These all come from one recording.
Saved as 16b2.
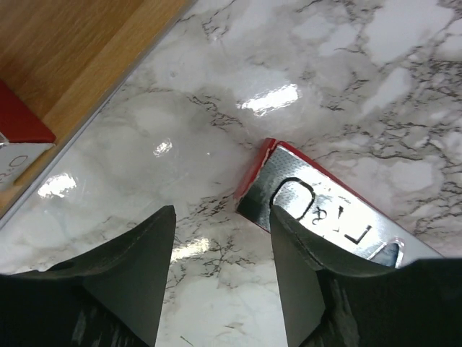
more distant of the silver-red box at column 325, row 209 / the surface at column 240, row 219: surface at column 240, row 219
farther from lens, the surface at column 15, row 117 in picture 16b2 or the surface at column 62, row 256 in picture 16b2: surface at column 62, row 256 in picture 16b2
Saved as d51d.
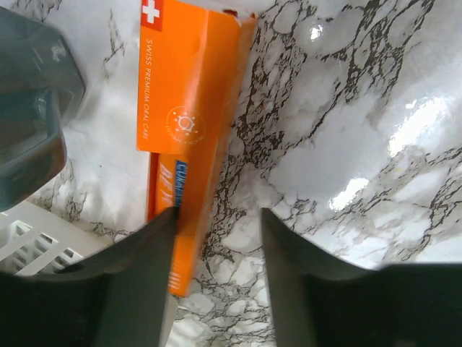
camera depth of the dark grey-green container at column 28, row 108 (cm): 12.1
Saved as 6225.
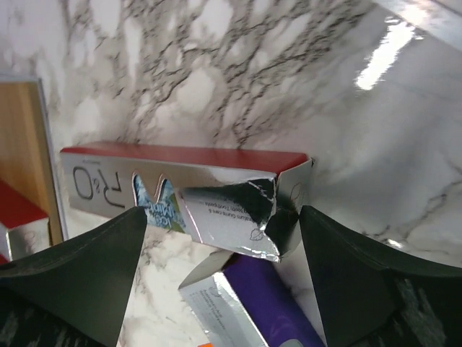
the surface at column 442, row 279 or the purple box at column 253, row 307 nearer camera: surface at column 442, row 279
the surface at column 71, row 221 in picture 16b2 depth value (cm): 21.0
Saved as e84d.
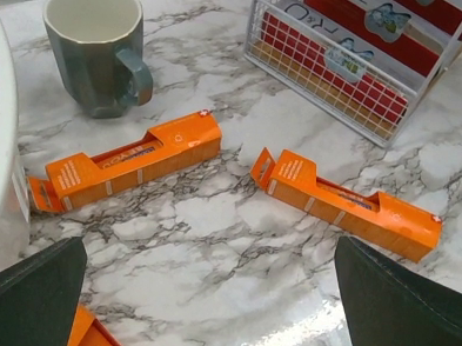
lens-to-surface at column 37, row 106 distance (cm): 47.2
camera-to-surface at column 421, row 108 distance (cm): 53.8
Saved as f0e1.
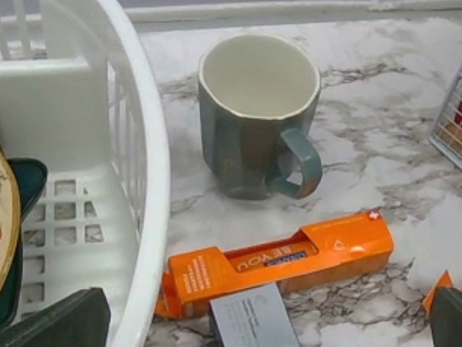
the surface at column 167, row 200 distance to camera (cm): 28.6
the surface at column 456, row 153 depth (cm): 51.4
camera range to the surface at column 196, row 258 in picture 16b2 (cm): 21.5
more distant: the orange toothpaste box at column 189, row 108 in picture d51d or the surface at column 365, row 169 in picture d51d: surface at column 365, row 169 in picture d51d
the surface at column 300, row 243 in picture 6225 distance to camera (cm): 17.3
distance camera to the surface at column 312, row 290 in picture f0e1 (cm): 43.5
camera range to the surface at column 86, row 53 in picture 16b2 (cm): 17.6
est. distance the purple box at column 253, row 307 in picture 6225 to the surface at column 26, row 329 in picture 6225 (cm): 11.9
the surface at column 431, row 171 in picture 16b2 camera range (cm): 20.3
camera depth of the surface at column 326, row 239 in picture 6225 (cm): 10.7
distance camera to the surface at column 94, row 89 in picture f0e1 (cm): 42.8
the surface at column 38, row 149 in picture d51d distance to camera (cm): 9.2
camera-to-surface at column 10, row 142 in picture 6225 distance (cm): 32.0
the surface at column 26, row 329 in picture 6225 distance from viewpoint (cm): 6.5
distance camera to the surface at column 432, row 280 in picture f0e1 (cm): 44.3
